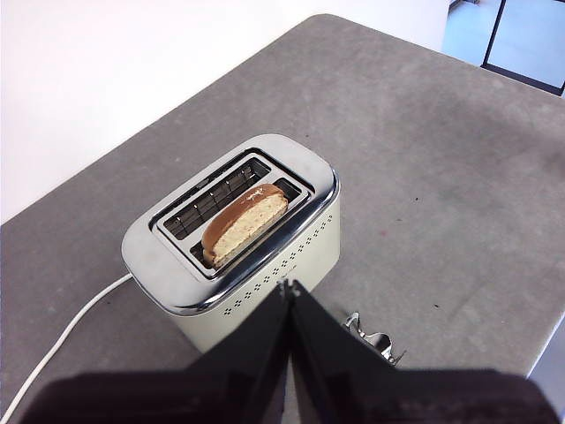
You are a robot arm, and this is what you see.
<question>Can you estimate how far the surface at [8, 97] is from the surface at [351, 205]? Report lengths in millimetres.</question>
<answer>568 mm</answer>
<question>What's the camera's distance to the surface at [8, 175]? Report lengths in millimetres.</question>
<answer>688 mm</answer>
<question>What's the distance between the surface at [8, 175] and the surface at [288, 254]? Report lengths in millimetres.</question>
<answer>549 mm</answer>
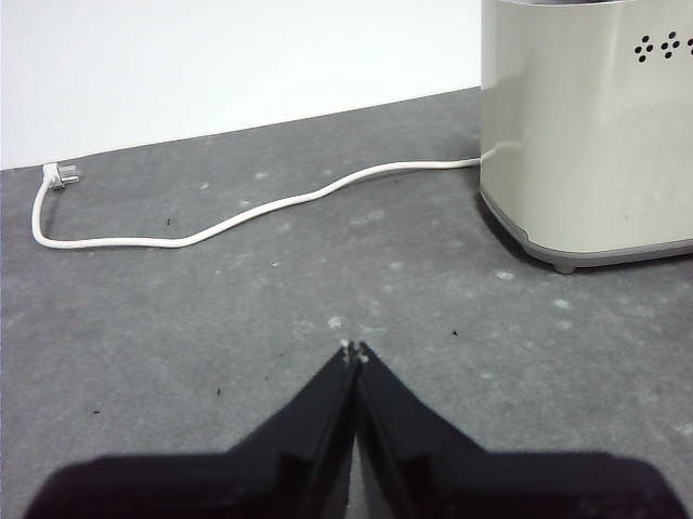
<question>Can you estimate how far the surface at [481, 319] is from the surface at [380, 178]? Report lengths in millimetres.</question>
<answer>242 mm</answer>
<question>What's the camera's distance to the surface at [547, 308]? Report lengths in millimetres.</question>
<answer>312 mm</answer>
<question>What's the distance between the surface at [59, 288] and the surface at [383, 251]? Report lengths in millimetres.</question>
<answer>275 mm</answer>
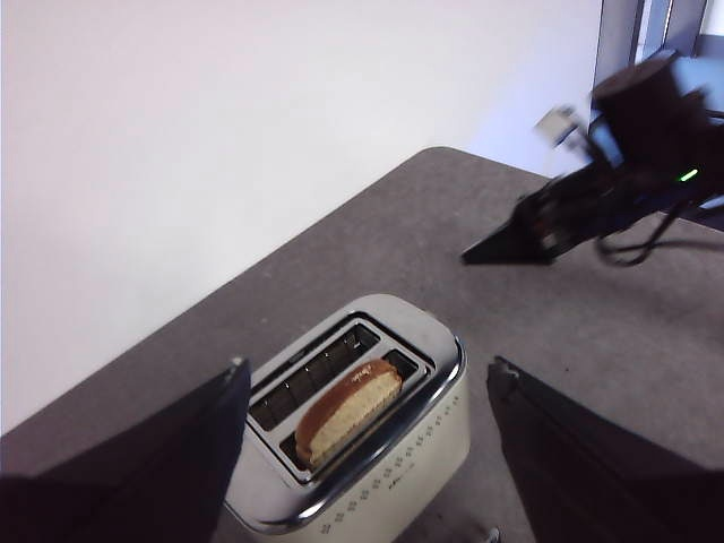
<question>Can you estimate how far the surface at [663, 184] is from the surface at [419, 334]? Report lengths in millimetres.</question>
<answer>245 mm</answer>
<question>What's the camera's distance to the surface at [491, 284]? Report lengths in millimetres.</question>
<answer>797 mm</answer>
<question>What's the distance between the surface at [491, 284] and the surface at [128, 519]? Report lengths in millimetres.</question>
<answer>754 mm</answer>
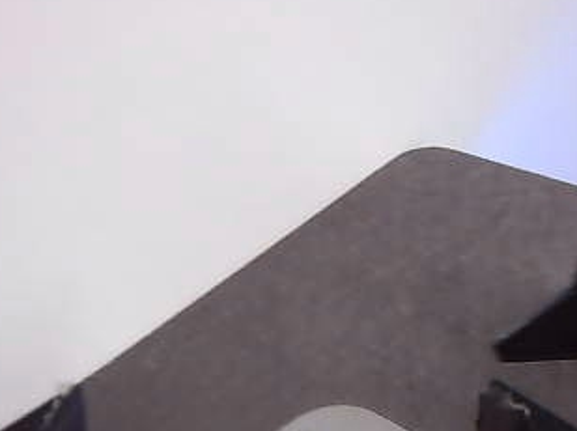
<question>Can you estimate how far the surface at [266, 226] is from the surface at [282, 409]? Report lengths in millimetres.</question>
<answer>272 mm</answer>
<question>What's the camera's distance to the surface at [282, 409]? Report lengths in millimetres.</question>
<answer>797 mm</answer>
<question>What's the distance between the surface at [197, 135] and the surface at [271, 215]? Report lengths in millimetres.</question>
<answer>163 mm</answer>
